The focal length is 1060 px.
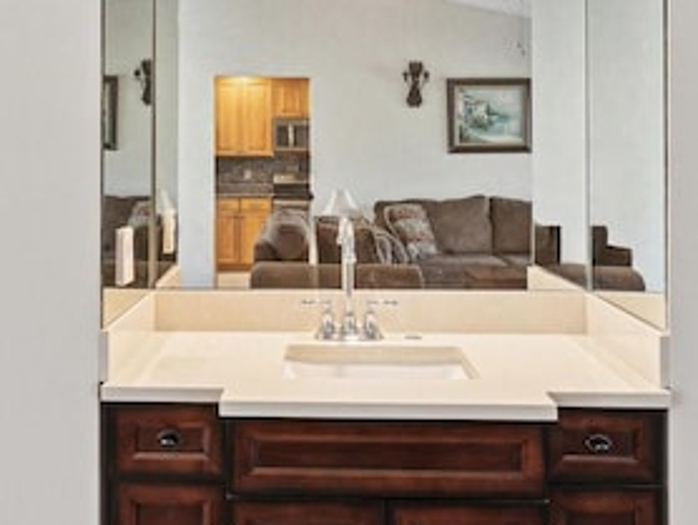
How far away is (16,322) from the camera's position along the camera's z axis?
2.24 metres

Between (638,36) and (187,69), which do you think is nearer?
(638,36)

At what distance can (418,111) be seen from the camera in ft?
9.42

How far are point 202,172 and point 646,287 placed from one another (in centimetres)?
126

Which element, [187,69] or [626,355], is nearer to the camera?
[626,355]

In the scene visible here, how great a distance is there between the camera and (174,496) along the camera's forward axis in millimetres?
2226

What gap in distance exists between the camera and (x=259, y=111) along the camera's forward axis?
9.50ft

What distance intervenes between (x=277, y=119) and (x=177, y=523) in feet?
3.70

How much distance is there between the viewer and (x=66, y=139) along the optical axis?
2.20 m

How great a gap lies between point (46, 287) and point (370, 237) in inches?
37.7

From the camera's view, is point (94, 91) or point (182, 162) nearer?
point (94, 91)

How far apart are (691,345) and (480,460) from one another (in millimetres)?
484

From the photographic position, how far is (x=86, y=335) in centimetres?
223

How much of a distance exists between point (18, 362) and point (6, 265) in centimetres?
20

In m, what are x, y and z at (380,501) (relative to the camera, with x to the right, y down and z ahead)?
(0.07, 0.47, 2.15)

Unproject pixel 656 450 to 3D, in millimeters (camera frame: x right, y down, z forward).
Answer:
(621, 378, 2138)

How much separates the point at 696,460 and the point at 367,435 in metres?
0.66

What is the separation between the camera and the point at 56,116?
2194mm

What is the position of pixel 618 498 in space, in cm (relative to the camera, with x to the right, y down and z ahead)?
(54, 47, 214)

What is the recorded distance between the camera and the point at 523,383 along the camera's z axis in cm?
230

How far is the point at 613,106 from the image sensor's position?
255 centimetres
